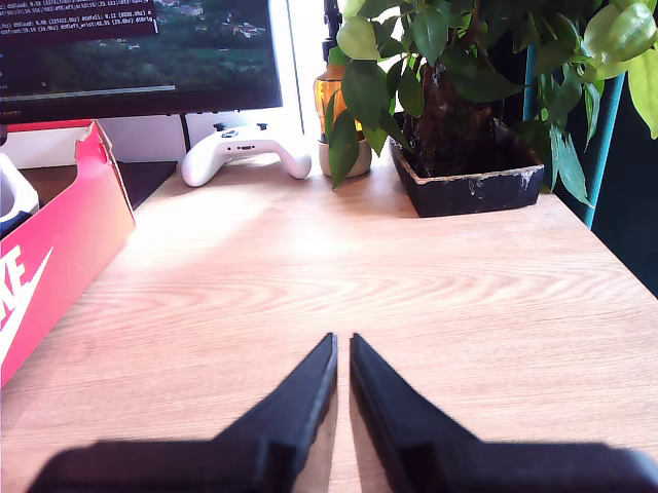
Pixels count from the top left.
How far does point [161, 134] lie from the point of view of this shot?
I'd estimate 64.0 cm.

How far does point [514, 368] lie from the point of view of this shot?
I'd estimate 28.5 cm.

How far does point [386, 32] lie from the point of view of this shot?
I'd estimate 39.9 cm.

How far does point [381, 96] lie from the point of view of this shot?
I'd estimate 42.4 cm.

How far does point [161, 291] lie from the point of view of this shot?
I'd estimate 38.8 cm.

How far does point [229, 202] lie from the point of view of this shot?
I'd estimate 52.2 cm.

